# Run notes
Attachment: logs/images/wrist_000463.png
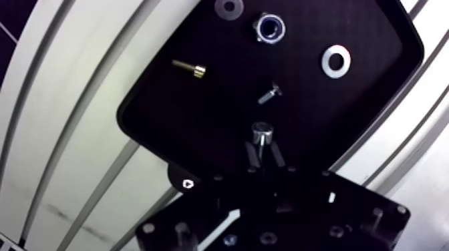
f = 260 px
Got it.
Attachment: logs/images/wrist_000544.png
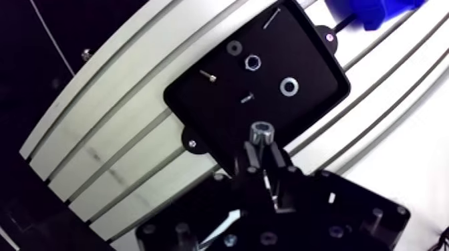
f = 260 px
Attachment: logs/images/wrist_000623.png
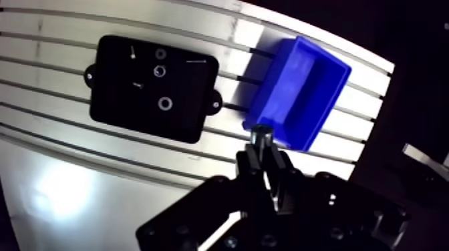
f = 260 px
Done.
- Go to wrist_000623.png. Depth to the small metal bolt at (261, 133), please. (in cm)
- 16.7 centimetres.
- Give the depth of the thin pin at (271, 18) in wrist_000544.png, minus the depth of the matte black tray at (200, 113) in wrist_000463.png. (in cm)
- 10.7 centimetres.
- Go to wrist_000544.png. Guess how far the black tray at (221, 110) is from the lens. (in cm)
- 31.9 centimetres.
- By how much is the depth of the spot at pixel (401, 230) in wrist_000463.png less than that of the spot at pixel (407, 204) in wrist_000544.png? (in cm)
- 27.1 centimetres.
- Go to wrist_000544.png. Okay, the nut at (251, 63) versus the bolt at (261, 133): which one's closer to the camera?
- The bolt.
